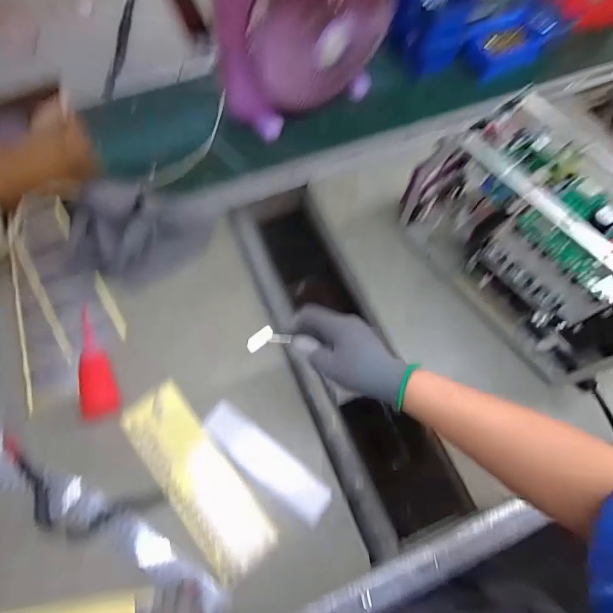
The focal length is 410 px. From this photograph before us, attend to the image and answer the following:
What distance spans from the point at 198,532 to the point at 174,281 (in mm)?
350

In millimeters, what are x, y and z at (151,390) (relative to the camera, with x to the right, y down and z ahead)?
(-222, 120, 590)

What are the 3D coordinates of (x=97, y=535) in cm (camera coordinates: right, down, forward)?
(-27.0, 29.6, 53.4)

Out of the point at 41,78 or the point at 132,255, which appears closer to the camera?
the point at 132,255

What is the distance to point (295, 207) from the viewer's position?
0.786m

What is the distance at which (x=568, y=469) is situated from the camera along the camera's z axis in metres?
0.317

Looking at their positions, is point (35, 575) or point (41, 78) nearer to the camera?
point (35, 575)

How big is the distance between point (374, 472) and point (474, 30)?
98.0cm

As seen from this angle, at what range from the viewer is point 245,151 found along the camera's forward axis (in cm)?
80.0

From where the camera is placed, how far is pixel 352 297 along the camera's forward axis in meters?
0.691

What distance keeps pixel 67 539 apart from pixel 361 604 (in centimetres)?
37.8

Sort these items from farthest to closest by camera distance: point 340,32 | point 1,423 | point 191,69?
1. point 191,69
2. point 340,32
3. point 1,423

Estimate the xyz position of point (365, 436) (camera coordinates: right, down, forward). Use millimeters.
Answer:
(140, 307, 978)

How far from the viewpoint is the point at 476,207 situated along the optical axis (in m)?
0.611

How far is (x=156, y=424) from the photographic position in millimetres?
588

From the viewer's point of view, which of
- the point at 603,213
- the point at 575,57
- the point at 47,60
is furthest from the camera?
the point at 575,57

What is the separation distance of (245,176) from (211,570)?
60.2cm

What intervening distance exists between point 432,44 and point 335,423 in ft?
2.549

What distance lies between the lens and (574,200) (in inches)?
20.69

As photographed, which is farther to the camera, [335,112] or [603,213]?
[335,112]

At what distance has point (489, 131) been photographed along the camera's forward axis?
0.513 meters

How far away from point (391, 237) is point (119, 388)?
1.560 ft

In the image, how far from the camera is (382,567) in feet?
1.748
